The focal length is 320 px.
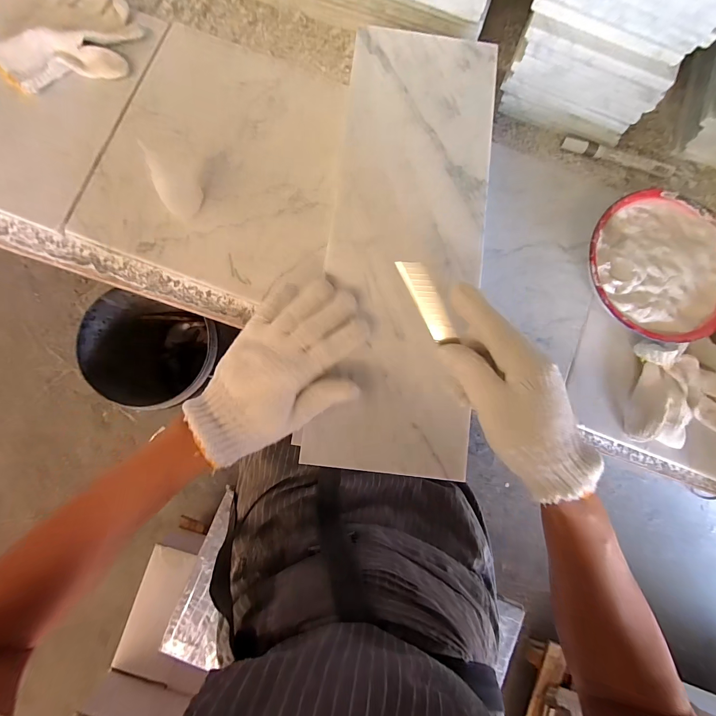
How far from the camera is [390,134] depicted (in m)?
0.329

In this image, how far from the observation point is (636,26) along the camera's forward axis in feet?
1.008

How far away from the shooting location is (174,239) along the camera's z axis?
0.381 meters

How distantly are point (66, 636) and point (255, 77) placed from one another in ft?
5.091

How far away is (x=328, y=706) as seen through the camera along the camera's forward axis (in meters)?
0.180

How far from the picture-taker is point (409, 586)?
32.2 cm

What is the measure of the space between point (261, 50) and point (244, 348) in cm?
42.2

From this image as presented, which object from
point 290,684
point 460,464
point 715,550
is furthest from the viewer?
point 715,550

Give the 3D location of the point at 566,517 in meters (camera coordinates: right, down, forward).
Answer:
(0.143, 0.110, 0.220)

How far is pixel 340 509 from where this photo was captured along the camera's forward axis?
427mm

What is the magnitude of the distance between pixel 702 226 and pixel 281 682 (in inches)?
22.82

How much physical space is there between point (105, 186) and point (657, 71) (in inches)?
23.61

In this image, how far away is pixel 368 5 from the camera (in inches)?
15.48

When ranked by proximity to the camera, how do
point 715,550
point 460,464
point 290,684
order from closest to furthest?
point 290,684 → point 460,464 → point 715,550

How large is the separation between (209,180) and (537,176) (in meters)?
0.414

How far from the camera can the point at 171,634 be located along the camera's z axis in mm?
483

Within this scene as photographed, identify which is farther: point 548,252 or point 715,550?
point 715,550

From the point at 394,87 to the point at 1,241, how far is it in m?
0.487

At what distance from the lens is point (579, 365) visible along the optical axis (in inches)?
14.91

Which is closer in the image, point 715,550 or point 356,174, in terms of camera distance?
point 356,174

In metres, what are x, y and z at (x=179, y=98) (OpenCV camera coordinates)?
(-0.222, -0.323, 0.402)

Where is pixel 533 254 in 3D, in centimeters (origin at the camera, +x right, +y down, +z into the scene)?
(21.5, -12.6, 39.3)
